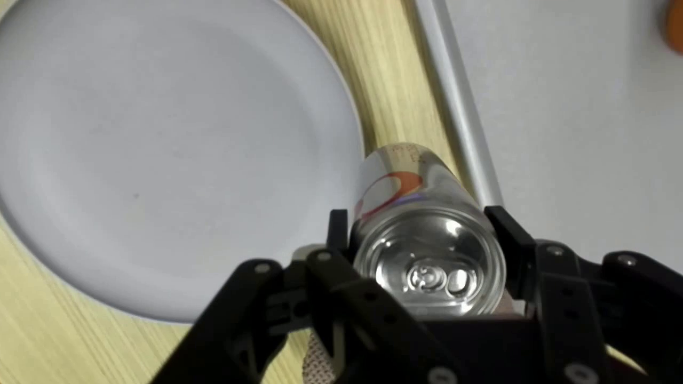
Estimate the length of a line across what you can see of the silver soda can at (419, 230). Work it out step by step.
Actual size ≈ 5.0 cm
Opposite edges: (351, 237), (490, 223)
Apparent size = √((490 − 351)² + (237 − 223)²) = 140 px
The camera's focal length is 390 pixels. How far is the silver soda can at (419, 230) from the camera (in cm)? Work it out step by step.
Distance from the camera = focal length × actual size / apparent size = 390 × 5.0 / 140 = 13.9 cm
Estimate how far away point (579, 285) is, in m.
0.095
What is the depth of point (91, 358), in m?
0.348
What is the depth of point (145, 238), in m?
0.302
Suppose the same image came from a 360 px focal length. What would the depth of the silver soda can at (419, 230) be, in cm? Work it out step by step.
Distance from the camera = focal length × actual size / apparent size = 360 × 5.0 / 140 = 12.9 cm
